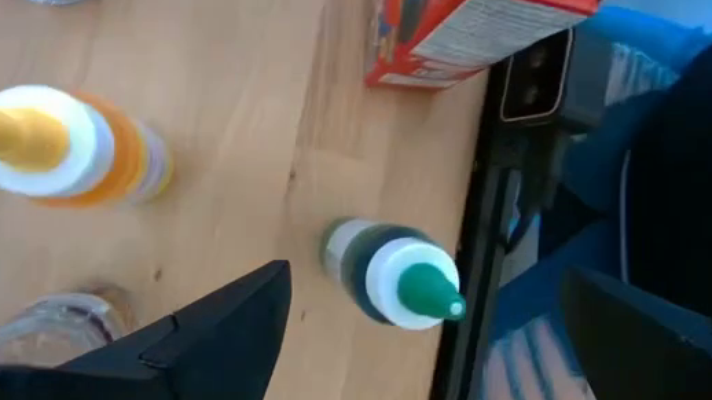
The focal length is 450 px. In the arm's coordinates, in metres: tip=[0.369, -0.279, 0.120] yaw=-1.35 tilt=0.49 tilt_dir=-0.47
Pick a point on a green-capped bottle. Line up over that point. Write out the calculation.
Green-capped bottle: pixel (392, 275)
Where the gripper would land: (384, 268)
Gap right in the picture ≈ 0.002 m
Gap up in the picture ≈ -0.002 m
Picture right, in the arm's axes = (cos(yaw), sin(yaw)) = (cos(-1.35), sin(-1.35)) = (0.219, -0.976)
Picture up, in the arm's axes = (-sin(yaw), cos(yaw)) = (0.976, 0.219)
Move = gap right × picture right + gap up × picture up = 0.002 × (0.219, -0.976) + (-0.002) × (0.976, 0.219) = (-0.002, -0.002) m
New position = tip + move = (0.369, -0.279) + (-0.002, -0.002) = (0.367, -0.281) m
Distance to move = √((-0.002)² + (-0.002)²) = 0.003 m
Lined up before moving (within 0.02 m)? 0.003 < 0.02, so yes
